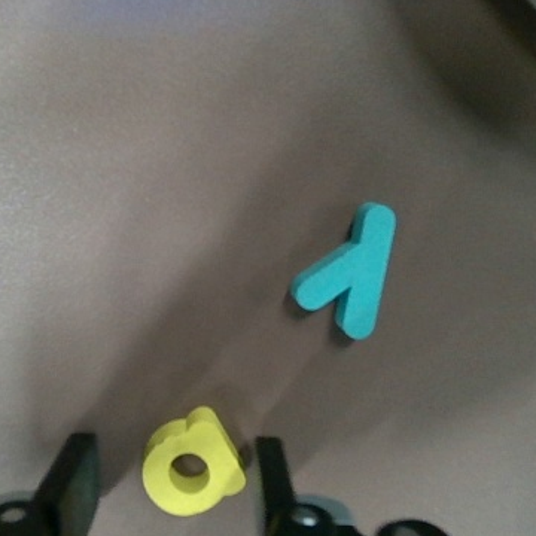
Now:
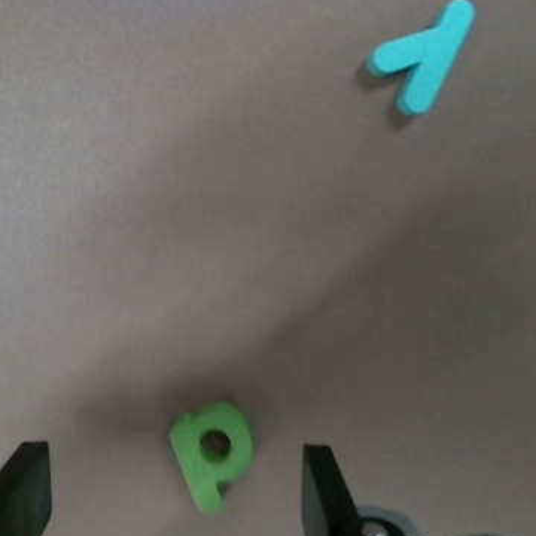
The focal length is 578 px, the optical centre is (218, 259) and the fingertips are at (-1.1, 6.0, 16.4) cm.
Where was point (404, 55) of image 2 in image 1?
[331, 284]
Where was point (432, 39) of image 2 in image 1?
[357, 260]
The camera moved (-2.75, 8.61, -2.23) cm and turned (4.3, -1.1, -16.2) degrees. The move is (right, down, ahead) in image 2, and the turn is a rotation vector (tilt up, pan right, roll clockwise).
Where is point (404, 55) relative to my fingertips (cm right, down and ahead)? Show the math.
In image 1: (331, 284)
Lens distortion: small
With the camera's turn undone = (331, 284) rotated by (-4.3, 1.1, 16.2) degrees = (326, 360)
Disparity in y = 360 - 55 = 305 px
Pixels from centre = 360 - 259 = 101 px
Depth = (focal length * move down - pixels from centre * move ahead) / disparity = (578 * 8.61 - 101 * (-2.23)) / 305 = (4976.58 - (-225.23)) / 305 = 5201.81 / 305 = 17.1 cm
Right of the camera = (x - centre x) * depth / focal length = (404 - 218) * 17.1 / 578 = 5.5 cm
Down from the camera = (y - centre y) * depth / focal length = (55 - 259) * 17.1 / 578 = -6.0 cm
From the fingertips = (right, down, depth) - fingertips = (5.5, -6.0, 17.1) - (-1.1, 6.0, 16.4) = (6.6, -12.0, 0.7) cm
Between the fingers? no
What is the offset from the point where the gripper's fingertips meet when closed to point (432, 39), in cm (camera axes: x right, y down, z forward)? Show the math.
In image 1: (357, 260)
Lens distortion: small
With the camera's turn undone = (357, 260) rotated by (-4.3, 1.1, 16.2) degrees = (357, 344)
Disparity in y = 344 - 39 = 305 px
Pixels from centre = 344 - 259 = 85 px
Depth = (focal length * move down - pixels from centre * move ahead) / disparity = (578 * 8.61 - 85 * (-2.23)) / 305 = (4976.58 - (-189.55)) / 305 = 5166.13 / 305 = 16.9 cm
Right of the camera = (x - centre x) * depth / focal length = (432 - 218) * 16.9 / 578 = 6.3 cm
Down from the camera = (y - centre y) * depth / focal length = (39 - 259) * 16.9 / 578 = -6.4 cm
From the fingertips = (right, down, depth) - fingertips = (6.3, -6.4, 16.9) - (-1.1, 6.0, 16.4) = (7.4, -12.4, 0.5) cm
Between the fingers? no
